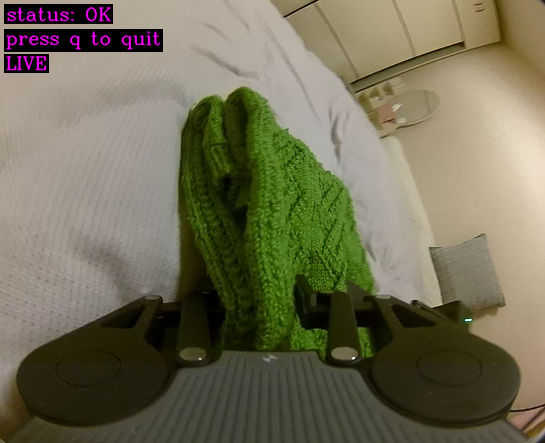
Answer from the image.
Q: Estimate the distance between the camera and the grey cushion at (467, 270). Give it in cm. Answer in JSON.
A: {"value_cm": 107}
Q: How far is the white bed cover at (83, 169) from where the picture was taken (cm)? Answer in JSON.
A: {"value_cm": 8}
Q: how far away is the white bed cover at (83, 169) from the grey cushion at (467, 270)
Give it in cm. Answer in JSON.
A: {"value_cm": 153}
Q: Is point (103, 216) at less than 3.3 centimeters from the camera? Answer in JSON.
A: {"value": false}
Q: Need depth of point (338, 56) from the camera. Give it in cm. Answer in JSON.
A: {"value_cm": 184}
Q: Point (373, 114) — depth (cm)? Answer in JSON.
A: {"value_cm": 184}
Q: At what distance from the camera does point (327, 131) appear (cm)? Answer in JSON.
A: {"value_cm": 63}
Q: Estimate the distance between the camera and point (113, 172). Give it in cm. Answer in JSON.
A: {"value_cm": 9}
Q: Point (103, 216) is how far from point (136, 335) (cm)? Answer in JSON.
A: {"value_cm": 5}
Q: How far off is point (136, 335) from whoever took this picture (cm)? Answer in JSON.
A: {"value_cm": 6}
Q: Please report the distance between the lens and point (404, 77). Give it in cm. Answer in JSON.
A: {"value_cm": 187}
